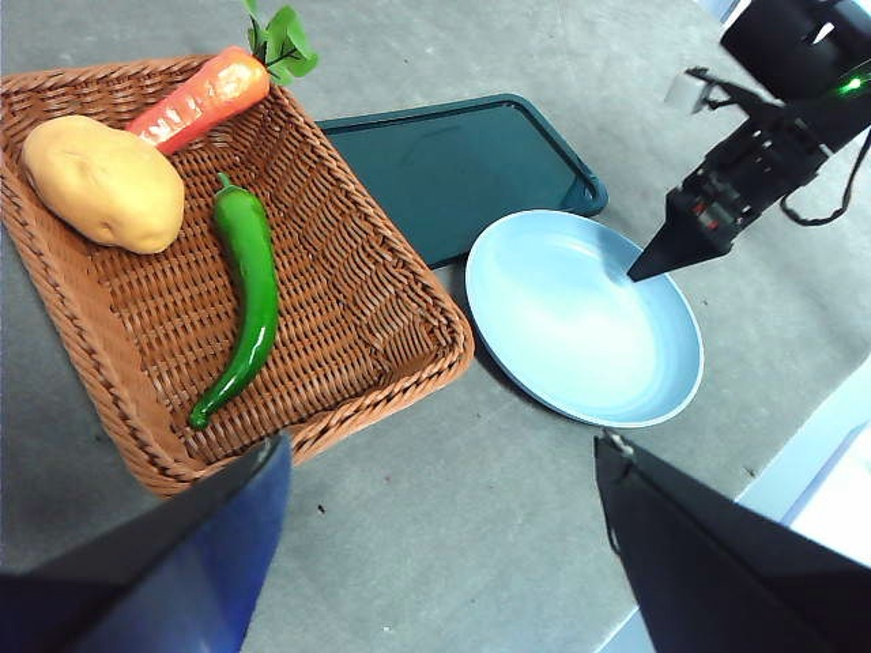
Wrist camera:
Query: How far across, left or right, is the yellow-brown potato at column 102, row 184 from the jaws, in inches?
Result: Left 7 inches
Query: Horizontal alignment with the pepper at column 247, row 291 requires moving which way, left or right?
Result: Left
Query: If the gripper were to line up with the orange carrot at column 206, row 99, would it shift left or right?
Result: Left
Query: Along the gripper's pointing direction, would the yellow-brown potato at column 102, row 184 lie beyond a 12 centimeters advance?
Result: Yes
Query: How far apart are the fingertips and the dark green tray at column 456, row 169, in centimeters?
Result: About 45 centimeters
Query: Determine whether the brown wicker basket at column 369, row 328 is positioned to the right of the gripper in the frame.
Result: No
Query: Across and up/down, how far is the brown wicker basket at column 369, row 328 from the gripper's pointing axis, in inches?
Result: Left 2 inches, down 3 inches
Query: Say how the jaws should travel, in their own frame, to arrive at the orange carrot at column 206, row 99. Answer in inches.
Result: Left 6 inches, up 3 inches, forward 13 inches
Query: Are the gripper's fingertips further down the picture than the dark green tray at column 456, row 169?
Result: Yes
